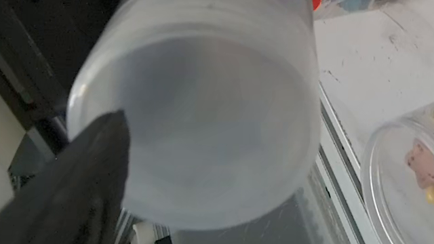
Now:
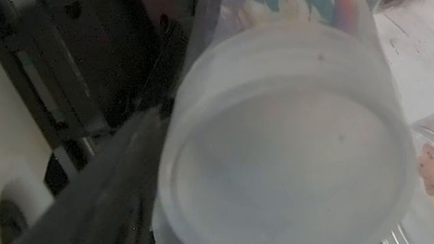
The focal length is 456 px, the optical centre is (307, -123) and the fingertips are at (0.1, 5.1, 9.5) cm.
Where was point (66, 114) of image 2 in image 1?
[33, 94]
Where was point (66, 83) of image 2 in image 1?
[29, 64]
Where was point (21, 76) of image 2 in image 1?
out of view
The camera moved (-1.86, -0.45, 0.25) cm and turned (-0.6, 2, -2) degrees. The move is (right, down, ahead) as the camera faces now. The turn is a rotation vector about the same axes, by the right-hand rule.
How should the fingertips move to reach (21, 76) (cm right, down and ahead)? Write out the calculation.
In image 1: out of view, so can't triangulate
Depth ~ 15.5 cm
Right of the camera ~ -9.7 cm
Down from the camera ~ 6.3 cm
From the fingertips = (right, down, depth) - fingertips = (-9.7, 6.3, 15.5) - (0.1, 5.1, 9.5) = (-9.8, 1.2, 6.0) cm
If I closed now, would that point be between the fingertips? no
